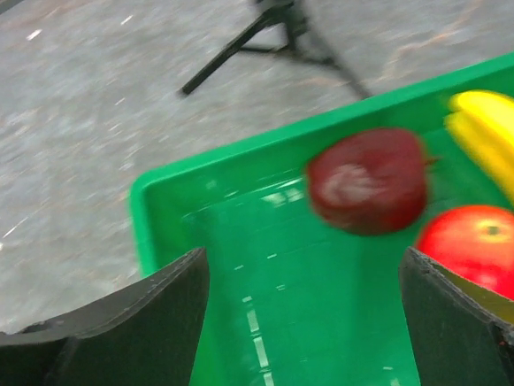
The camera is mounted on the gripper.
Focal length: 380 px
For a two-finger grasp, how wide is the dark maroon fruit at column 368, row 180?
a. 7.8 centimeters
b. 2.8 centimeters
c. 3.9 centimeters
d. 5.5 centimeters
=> a
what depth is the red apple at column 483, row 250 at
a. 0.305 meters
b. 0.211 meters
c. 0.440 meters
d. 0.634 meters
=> b
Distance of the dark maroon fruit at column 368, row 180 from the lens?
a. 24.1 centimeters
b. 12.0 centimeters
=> a
